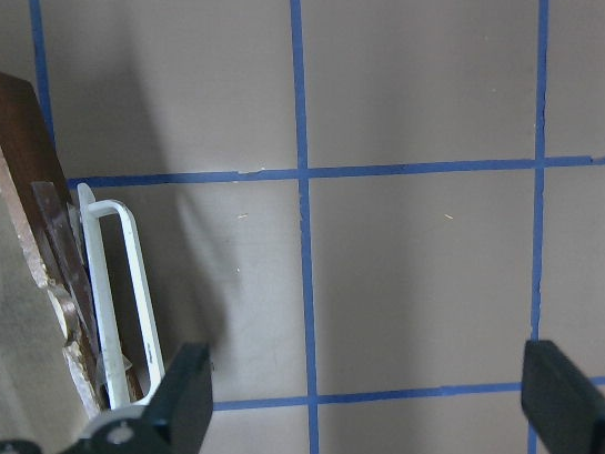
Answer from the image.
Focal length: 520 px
- Okay, the handle at x=142, y=288 versus the surface at x=400, y=232: which one's closer to the camera?
- the handle at x=142, y=288
- Looking at this photo, what's the depth of the surface at x=312, y=94?
- around 49.3 centimeters
- Depth estimate for the surface at x=352, y=69, please.
- around 49.0 centimeters
- From the camera, how far is the surface at x=522, y=313?
- around 52.8 centimeters
- Distance of the surface at x=381, y=17 from the lens?
- around 48.3 centimeters
- How far off is the handle at x=142, y=288 from the surface at x=312, y=94?
- around 23.3 centimeters
